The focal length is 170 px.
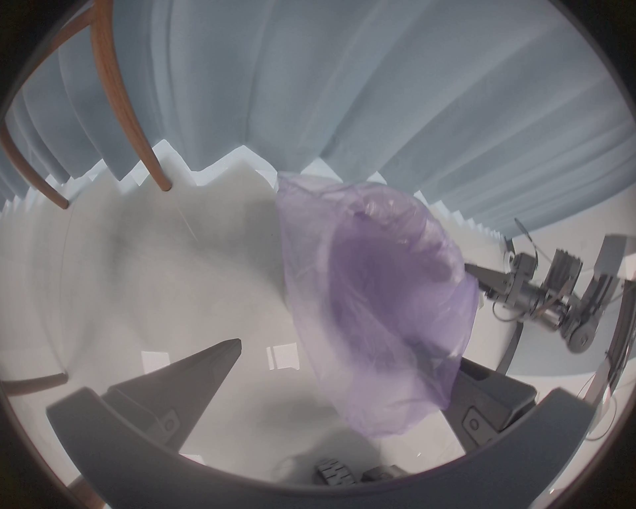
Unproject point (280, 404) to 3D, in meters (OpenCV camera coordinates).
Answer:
(-0.079, 0.310, 0.279)

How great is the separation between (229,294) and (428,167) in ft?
1.871

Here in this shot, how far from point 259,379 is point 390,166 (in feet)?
2.074

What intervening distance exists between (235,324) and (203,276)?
113mm

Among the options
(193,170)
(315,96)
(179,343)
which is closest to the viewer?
(315,96)

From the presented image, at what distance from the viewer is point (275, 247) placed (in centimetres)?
37.0

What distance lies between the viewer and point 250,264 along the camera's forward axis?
13.37 inches

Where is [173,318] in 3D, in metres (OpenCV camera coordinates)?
(-0.274, 0.122, 0.252)

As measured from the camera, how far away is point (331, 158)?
0.412m

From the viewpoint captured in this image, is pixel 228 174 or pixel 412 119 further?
pixel 228 174

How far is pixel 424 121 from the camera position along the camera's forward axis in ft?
0.756

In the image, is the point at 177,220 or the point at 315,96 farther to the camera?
the point at 177,220

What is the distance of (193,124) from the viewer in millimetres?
206

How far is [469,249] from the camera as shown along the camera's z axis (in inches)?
29.05

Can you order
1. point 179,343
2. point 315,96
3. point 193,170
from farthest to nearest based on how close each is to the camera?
1. point 193,170
2. point 179,343
3. point 315,96

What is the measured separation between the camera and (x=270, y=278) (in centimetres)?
34.9

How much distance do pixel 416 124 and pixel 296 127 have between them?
0.218 metres

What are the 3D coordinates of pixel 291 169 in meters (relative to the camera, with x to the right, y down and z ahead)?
(-0.058, -0.187, 0.352)

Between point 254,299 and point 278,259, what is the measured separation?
10.0 cm

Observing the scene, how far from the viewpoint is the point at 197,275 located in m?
0.292

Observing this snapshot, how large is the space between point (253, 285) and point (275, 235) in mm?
119

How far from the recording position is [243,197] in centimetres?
36.7
